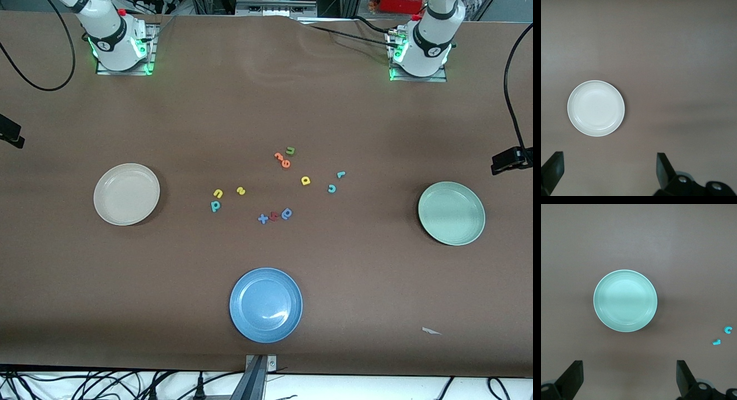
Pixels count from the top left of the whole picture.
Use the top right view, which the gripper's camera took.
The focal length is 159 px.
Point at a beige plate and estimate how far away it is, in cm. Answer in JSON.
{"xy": [596, 107], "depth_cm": 56.2}
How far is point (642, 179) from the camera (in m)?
0.61
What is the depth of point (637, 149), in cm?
58.8
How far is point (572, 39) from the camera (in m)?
0.53
